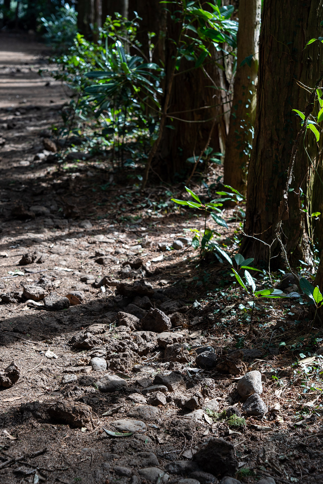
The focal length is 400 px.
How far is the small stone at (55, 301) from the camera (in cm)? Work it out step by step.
Edge pixels: (43, 301), (69, 301)
Real size ≈ 18.7 cm
Size in pixels = 69 − 43 = 26 px
Distance from the camera = focal length × real size ÷ size in pixels = 400 × 18.7 ÷ 26 = 287.7 cm
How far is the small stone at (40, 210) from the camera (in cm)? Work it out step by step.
Edge pixels: (29, 210), (49, 210)
Real size ≈ 23.3 cm
Size in pixels = 49 − 29 = 20 px
Distance from the camera = focal length × real size ÷ size in pixels = 400 × 23.3 ÷ 20 = 466.0 cm
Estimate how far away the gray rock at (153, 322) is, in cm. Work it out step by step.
Edge pixels: (140, 322), (171, 322)
Real size ≈ 19.6 cm
Size in pixels = 171 − 140 = 31 px
Distance from the camera = focal length × real size ÷ size in pixels = 400 × 19.6 ÷ 31 = 252.9 cm
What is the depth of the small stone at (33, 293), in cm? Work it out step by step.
Edge pixels: (23, 290), (48, 294)
Real size ≈ 18.3 cm
Size in pixels = √((48 − 23)² + (294 − 290)²) = 25 px
Distance from the camera = focal length × real size ÷ size in pixels = 400 × 18.3 ÷ 25 = 292.8 cm
